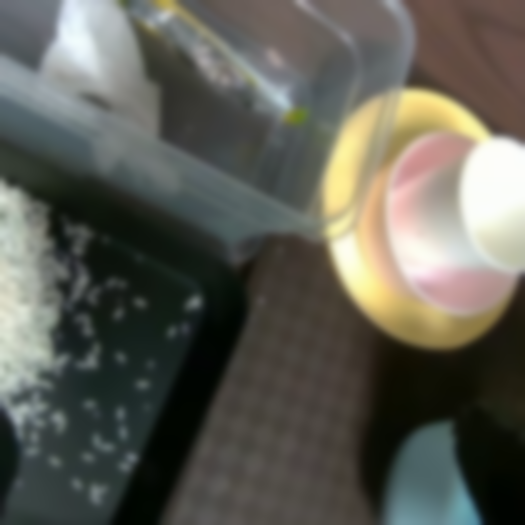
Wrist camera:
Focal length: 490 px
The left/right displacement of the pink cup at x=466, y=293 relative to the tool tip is 5.9 in right.
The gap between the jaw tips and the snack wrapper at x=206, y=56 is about 8.6 in.
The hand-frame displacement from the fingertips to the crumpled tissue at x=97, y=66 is 2.8 in left, 2.0 in up and 7.9 in forward.
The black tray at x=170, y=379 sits 7.4 in from the gripper's fingertips.
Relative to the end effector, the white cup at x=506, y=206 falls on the right.
